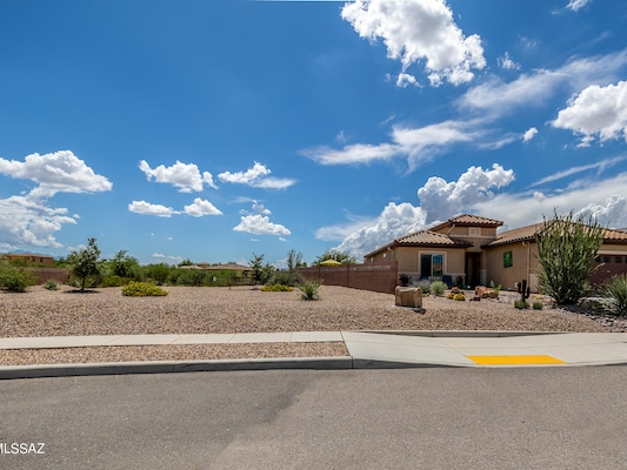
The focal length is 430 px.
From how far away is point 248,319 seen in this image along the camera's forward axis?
11.7 metres

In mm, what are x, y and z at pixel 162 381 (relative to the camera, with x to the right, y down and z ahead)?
(-2325, 2272, 6750)

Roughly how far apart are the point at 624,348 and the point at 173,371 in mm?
9378

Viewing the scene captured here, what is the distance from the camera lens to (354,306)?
13414 mm

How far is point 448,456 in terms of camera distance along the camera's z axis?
4.09m

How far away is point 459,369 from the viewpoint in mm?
7507

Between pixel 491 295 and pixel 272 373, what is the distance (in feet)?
44.4

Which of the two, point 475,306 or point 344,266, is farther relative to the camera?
point 344,266

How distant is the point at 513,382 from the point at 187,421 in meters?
4.86

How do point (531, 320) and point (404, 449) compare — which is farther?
point (531, 320)

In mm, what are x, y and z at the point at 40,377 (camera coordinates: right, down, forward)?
(-4348, 2286, 7011)

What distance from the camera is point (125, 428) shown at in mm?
4833

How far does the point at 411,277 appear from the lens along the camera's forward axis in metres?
25.5

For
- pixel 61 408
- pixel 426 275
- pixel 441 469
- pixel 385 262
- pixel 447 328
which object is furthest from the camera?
pixel 426 275

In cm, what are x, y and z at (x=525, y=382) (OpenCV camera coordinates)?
(331, 231, 667)

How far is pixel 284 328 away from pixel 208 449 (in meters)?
6.58

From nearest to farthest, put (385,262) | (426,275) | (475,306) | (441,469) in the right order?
(441,469), (475,306), (385,262), (426,275)

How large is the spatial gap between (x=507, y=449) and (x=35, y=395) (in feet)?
19.8

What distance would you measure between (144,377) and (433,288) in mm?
15439

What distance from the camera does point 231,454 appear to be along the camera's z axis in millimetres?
4185

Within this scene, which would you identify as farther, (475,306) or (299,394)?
(475,306)

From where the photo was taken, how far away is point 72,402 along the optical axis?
573 cm

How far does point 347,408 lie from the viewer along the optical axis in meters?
5.48
